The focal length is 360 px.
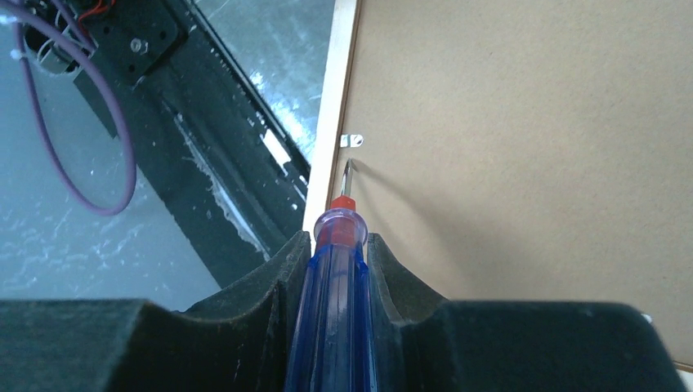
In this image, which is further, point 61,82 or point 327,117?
point 61,82

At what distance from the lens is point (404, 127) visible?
0.787 feet

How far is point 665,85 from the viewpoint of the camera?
201 millimetres

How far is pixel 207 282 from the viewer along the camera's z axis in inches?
11.85

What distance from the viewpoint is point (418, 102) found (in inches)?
9.30

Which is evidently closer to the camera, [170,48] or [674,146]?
[674,146]

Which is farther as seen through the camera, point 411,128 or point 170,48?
point 170,48

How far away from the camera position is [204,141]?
11.38 inches

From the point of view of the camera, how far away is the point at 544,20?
0.213 meters

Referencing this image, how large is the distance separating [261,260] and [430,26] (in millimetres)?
212

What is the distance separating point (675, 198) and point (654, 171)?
2.0 centimetres

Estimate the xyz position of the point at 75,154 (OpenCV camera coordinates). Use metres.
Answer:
(-0.255, -0.036, 0.322)

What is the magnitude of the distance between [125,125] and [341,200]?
17.7 cm

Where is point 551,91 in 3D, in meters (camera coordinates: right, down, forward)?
(0.121, -0.063, 0.216)

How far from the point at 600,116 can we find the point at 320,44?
19.0cm

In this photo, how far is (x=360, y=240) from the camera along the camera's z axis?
0.138 meters

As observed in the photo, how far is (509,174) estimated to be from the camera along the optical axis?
22.6 cm

